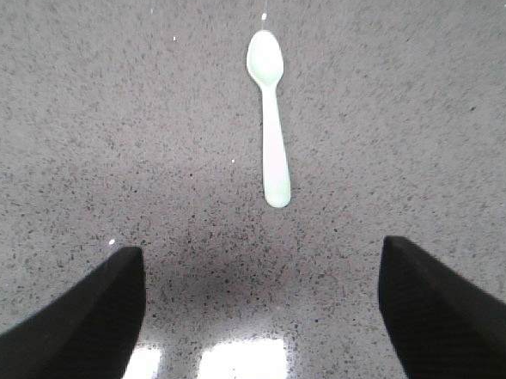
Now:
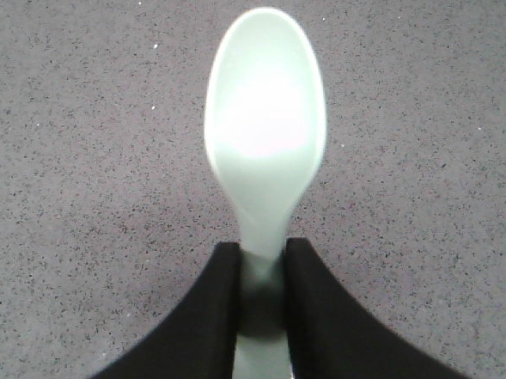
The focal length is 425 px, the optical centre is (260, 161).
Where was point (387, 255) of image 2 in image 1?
[409, 198]
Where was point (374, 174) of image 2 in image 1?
[399, 111]
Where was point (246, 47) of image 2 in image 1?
moved
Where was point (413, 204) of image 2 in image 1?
[439, 147]
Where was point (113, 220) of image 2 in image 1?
[99, 133]
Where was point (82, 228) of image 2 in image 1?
[61, 138]
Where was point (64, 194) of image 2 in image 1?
[40, 98]
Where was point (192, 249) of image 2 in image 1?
[191, 174]
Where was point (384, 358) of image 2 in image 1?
on the gripper
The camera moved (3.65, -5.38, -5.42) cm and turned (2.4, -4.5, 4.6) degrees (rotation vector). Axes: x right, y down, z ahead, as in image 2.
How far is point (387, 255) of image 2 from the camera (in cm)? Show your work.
Match in image 1: (409, 198)
Lens distortion: small
Corrected for the turn = (409, 198) rotated by (-2.4, 4.5, -4.6) degrees = (452, 204)
Parallax in x = 452 − 387 = 65 px
Pixels from centre = 452 − 260 = 192 px
Depth = (focal length × move right − pixels from centre × move ahead) ÷ parallax = (425 × 3.65 − 192 × (-5.42)) ÷ 65 = (1551.25 − (-1040.64)) ÷ 65 = 2591.89 ÷ 65 = 39.9 cm
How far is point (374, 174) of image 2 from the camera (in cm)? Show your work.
Match in image 1: (399, 111)
Lens distortion: small
Corrected for the turn = (399, 111) rotated by (-2.4, 4.5, -4.6) degrees = (432, 115)
Parallax in y = 115 − 174 = -59 px
Pixels from centre = 115 − 161 = -46 px
Depth = (focal length × move down − pixels from centre × move ahead) ÷ parallax = (425 × (-5.38) − (-46) × (-5.42)) ÷ (-59) = (-2286.5 − 249.32) ÷ (-59) = -2535.82 ÷ (-59) = 43.0 cm
